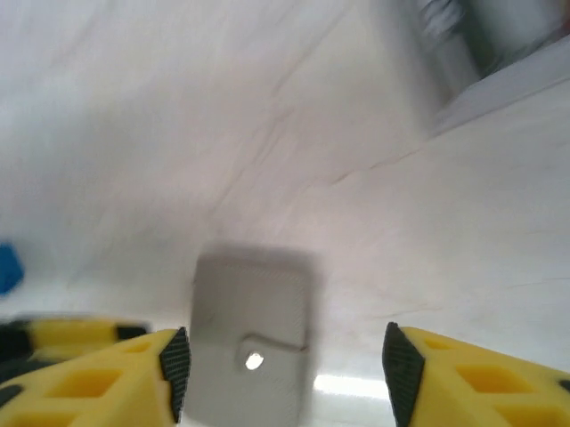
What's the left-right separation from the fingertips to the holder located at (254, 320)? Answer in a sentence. Compared with the fingertips, the holder located at (254, 320) sits off to the side by 19 millimeters to the left.
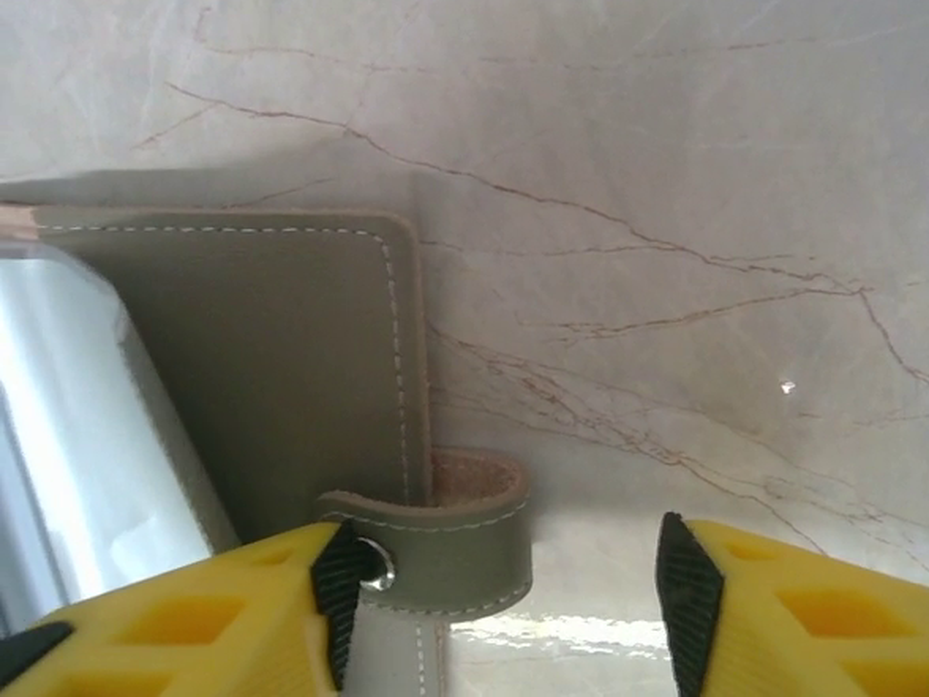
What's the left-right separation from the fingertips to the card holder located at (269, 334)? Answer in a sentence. Compared with the fingertips, the card holder located at (269, 334) sits off to the side by 37 millimeters to the left.
